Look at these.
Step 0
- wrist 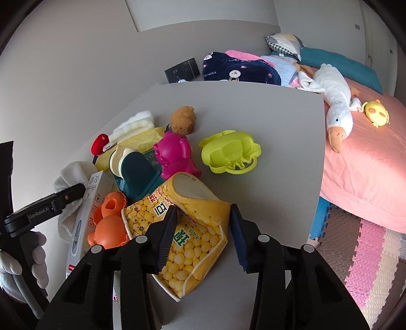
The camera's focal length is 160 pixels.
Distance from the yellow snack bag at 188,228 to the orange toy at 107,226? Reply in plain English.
The estimated distance from the yellow snack bag at 188,228 to the orange toy at 107,226 is 3.0 in.
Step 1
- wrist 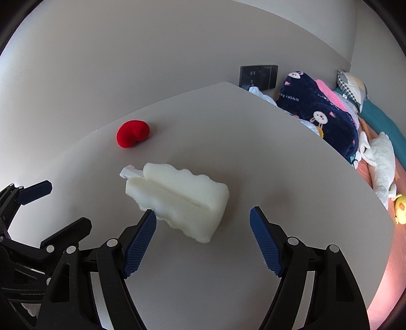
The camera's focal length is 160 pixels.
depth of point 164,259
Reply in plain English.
The camera sees point 164,259 at a depth of 4.6 in.
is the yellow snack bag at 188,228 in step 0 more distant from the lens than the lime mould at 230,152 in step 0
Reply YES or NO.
NO
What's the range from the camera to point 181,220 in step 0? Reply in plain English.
From where the picture was taken, point 181,220 in step 0 is about 4.7 in away.
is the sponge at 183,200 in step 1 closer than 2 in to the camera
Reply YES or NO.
NO
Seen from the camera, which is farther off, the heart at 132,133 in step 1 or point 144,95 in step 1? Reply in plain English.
From the camera's viewpoint, the farther of the heart at 132,133 in step 1 and point 144,95 in step 1 is point 144,95 in step 1.
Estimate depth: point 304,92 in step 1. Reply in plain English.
The estimated depth of point 304,92 in step 1 from the camera is 13.3 in.
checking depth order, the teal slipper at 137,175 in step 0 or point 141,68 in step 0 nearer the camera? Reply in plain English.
Between the teal slipper at 137,175 in step 0 and point 141,68 in step 0, the lens is nearest to the teal slipper at 137,175 in step 0.
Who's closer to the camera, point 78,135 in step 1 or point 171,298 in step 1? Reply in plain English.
The nearer to the camera, of point 78,135 in step 1 and point 171,298 in step 1, is point 171,298 in step 1.
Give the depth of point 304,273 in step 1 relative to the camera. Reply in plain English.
The distance from the camera to point 304,273 in step 1 is 1.8 in.
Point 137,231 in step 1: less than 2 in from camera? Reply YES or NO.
NO
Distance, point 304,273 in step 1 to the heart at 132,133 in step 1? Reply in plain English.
As the crow flies, point 304,273 in step 1 to the heart at 132,133 in step 1 is 8.6 in.
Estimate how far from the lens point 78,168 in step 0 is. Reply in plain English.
The camera sees point 78,168 in step 0 at a depth of 6.6 in.
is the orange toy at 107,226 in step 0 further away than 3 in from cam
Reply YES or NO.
YES
